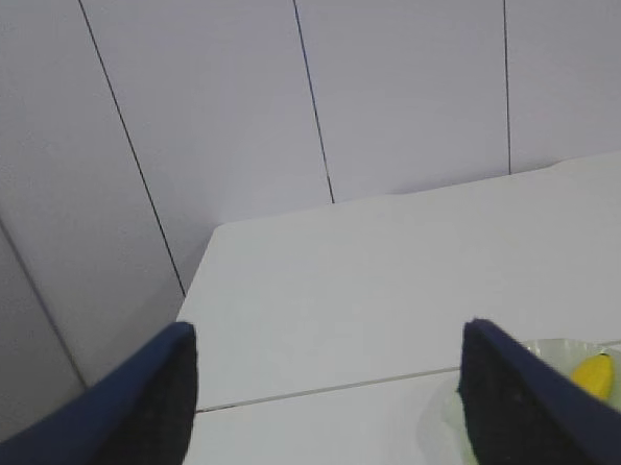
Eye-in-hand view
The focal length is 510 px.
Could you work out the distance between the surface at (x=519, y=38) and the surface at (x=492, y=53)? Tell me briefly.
About 5.4 centimeters, straight-line.
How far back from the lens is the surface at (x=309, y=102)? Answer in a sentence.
It's about 99.2 centimeters away.
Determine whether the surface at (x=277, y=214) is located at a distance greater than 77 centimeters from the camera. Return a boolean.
True
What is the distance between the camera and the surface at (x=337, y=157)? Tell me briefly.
Roughly 105.6 centimeters from the viewpoint.
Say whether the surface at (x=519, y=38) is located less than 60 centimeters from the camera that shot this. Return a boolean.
False
